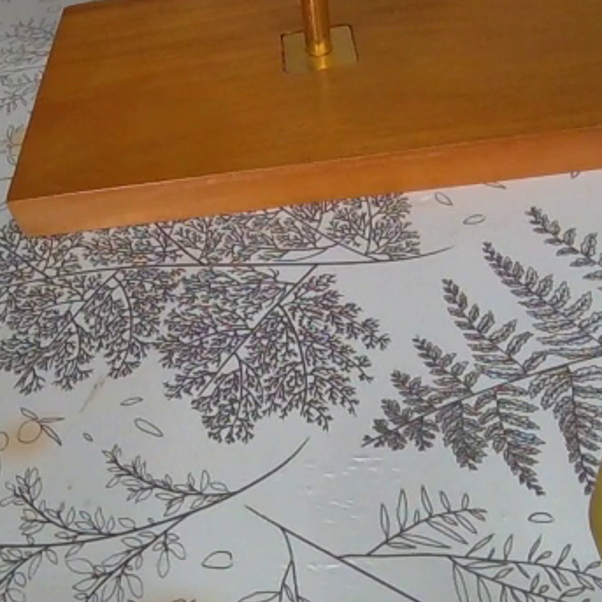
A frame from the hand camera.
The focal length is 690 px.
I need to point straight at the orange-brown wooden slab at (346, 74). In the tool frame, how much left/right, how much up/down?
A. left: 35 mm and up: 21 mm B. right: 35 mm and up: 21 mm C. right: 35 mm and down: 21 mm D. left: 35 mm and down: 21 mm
B
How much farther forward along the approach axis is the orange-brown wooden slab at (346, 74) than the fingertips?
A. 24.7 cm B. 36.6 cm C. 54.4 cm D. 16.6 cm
D
